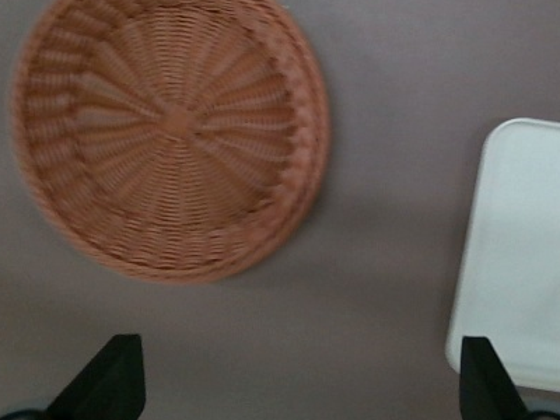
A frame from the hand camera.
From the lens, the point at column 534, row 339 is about fifty-three centimetres away.
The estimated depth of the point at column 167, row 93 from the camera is fifty-three centimetres.
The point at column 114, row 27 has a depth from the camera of fifty-two centimetres.
